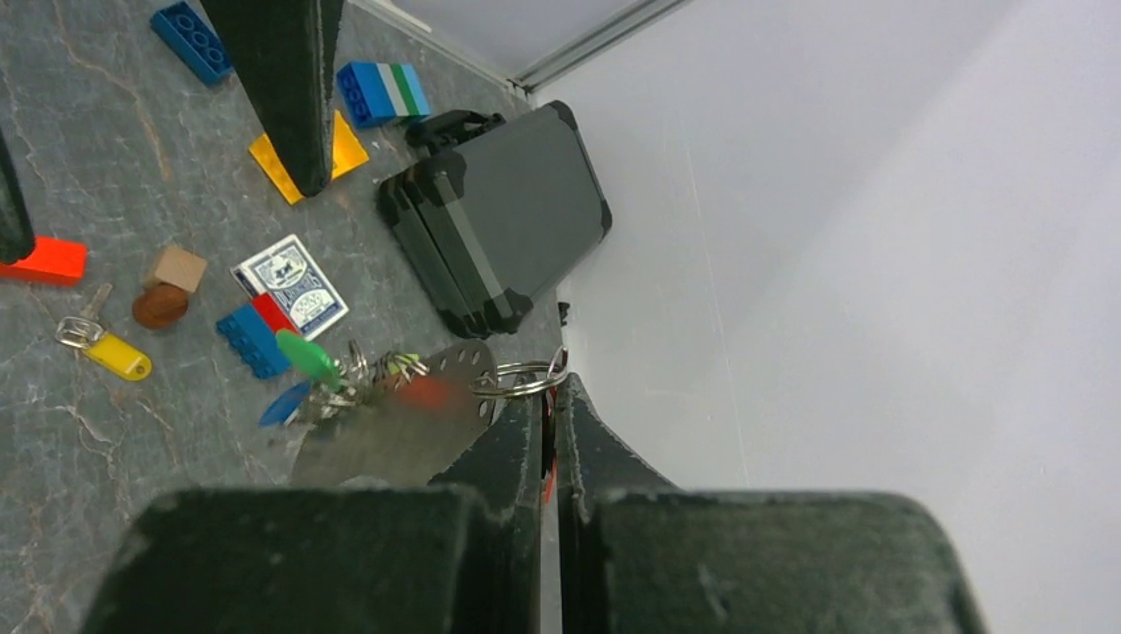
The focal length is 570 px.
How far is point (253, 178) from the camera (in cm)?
53.9
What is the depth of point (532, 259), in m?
0.69
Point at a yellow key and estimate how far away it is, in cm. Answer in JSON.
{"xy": [126, 362], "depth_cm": 42.3}
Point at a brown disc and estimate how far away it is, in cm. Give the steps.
Pixel: (161, 304)
Edges: (138, 322), (184, 291)
Size in the image = √((184 − 138)² + (322 − 291)²) = 55 px
Real size ≈ 4.1 cm
Distance = focal length × real size / size in the image = 570 × 4.1 / 55 = 42.5 cm
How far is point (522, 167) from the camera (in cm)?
70.3
